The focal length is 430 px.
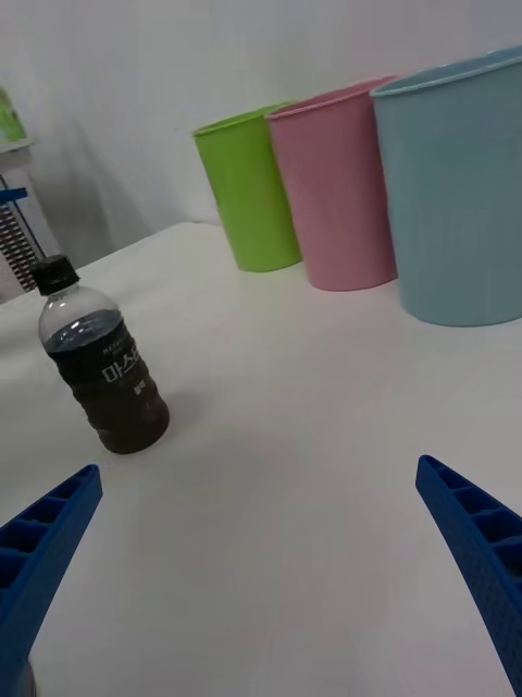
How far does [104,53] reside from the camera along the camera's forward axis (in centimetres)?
104.8

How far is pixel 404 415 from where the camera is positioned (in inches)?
13.67

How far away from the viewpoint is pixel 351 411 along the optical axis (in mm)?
369

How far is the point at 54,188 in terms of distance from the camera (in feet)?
6.692

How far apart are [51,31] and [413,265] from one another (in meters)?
1.361

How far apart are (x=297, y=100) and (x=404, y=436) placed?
0.572 metres

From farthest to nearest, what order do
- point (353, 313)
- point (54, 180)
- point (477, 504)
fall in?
point (54, 180), point (353, 313), point (477, 504)

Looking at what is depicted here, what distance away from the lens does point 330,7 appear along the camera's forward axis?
551 mm

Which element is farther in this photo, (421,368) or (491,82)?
(421,368)

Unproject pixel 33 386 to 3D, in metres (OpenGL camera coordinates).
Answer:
(-0.300, -0.046, -0.570)

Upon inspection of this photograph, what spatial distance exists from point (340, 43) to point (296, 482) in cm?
57.0

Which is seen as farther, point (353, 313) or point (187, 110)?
point (187, 110)

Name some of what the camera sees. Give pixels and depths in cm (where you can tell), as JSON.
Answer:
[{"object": "lime green bin", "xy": [253, 186], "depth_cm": 62.0}, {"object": "small clear PET bottle", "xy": [100, 370]}, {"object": "pink bin", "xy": [338, 186], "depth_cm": 48.9}, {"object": "light blue bin", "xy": [462, 186], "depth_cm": 35.8}]

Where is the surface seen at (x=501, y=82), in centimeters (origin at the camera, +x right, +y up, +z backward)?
(17.9, 19.7, -30.8)

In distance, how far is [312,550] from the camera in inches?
10.61

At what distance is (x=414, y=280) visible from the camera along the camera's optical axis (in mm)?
442

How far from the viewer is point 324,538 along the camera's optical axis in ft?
0.901

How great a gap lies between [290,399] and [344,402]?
0.051 meters
